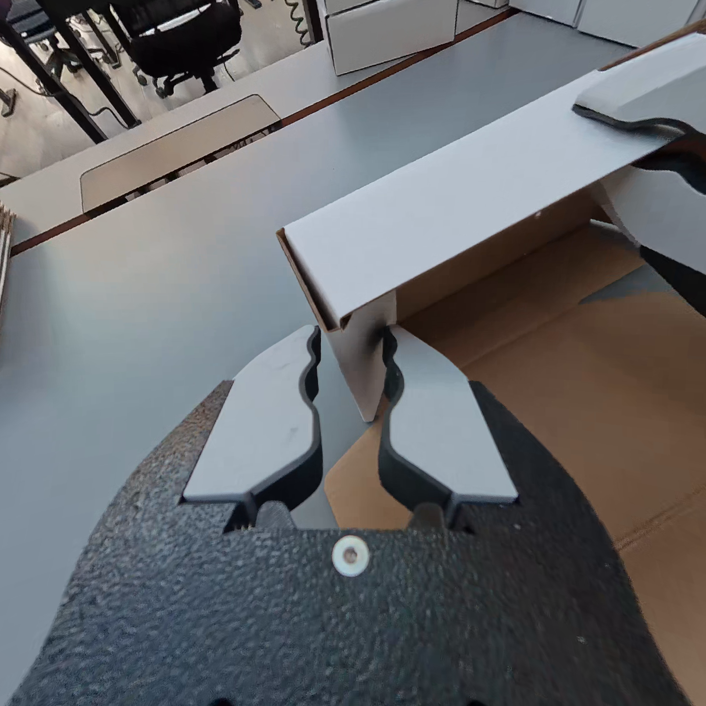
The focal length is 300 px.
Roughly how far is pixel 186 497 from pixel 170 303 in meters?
0.24

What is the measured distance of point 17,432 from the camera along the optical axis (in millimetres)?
217

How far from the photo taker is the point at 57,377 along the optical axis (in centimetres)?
23.4

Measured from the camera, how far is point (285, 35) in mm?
2365

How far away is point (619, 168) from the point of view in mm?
98

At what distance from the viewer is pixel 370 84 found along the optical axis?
364 millimetres

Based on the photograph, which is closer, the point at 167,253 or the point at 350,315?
the point at 350,315

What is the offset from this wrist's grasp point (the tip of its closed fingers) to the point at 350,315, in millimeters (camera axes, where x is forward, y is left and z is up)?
(-38, 0, 3)

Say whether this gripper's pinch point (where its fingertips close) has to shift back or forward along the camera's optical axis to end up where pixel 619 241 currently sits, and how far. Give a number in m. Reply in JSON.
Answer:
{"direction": "forward", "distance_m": 0.060}

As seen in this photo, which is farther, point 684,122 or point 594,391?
point 594,391

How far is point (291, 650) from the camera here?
0.04m

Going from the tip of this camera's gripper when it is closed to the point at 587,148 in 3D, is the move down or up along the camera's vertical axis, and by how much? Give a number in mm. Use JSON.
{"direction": "up", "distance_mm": 61}

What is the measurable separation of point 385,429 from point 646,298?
20.9 cm

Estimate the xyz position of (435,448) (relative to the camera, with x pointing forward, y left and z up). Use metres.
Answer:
(0.072, -0.020, -0.023)

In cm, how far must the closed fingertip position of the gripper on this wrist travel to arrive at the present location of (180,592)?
11.2

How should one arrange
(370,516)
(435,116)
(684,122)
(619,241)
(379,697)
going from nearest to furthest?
(379,697) → (684,122) → (370,516) → (619,241) → (435,116)

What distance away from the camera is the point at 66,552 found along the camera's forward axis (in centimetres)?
17.3

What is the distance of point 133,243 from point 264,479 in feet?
1.11

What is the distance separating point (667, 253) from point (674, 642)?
153mm

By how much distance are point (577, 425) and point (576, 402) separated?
0.51 inches

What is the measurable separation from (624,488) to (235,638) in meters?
0.18

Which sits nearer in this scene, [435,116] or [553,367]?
[553,367]

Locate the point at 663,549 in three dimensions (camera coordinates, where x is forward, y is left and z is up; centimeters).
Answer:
(13.1, -13.7, -8.7)

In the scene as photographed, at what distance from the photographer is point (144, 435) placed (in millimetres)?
199

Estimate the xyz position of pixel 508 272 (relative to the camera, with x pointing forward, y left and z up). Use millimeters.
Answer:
(208, -109, 57)

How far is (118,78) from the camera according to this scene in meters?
2.56

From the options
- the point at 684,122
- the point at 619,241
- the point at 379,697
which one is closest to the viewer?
the point at 379,697
